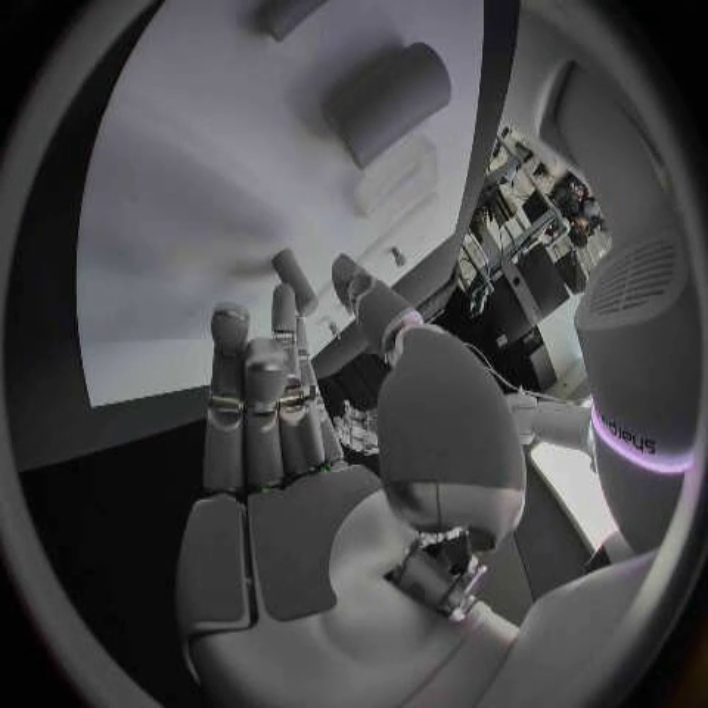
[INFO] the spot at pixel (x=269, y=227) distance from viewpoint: 11.4 cm
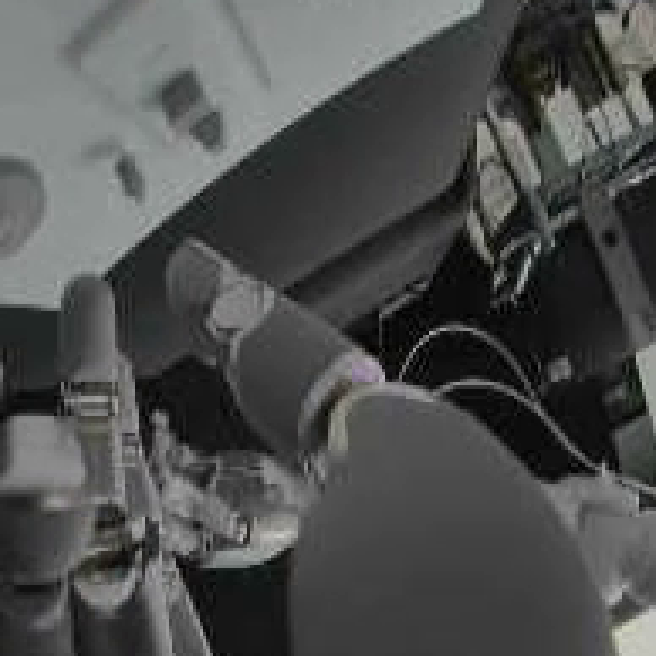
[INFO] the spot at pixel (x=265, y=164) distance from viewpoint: 37.5 cm
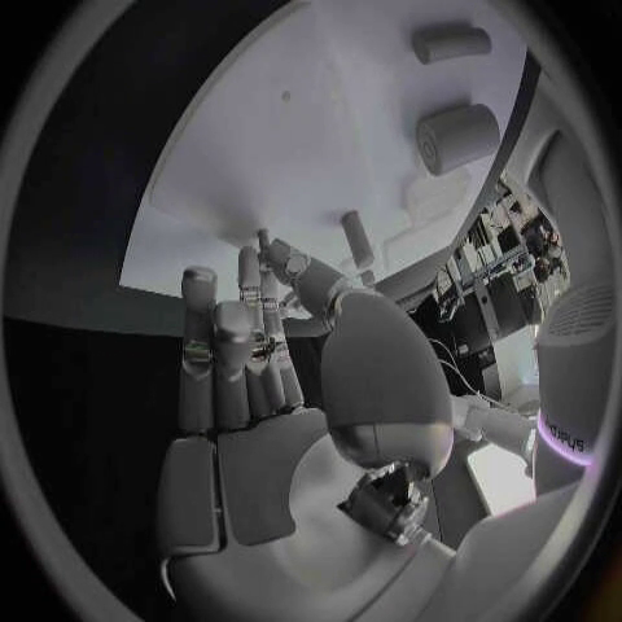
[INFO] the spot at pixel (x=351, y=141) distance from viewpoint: 8.8 cm
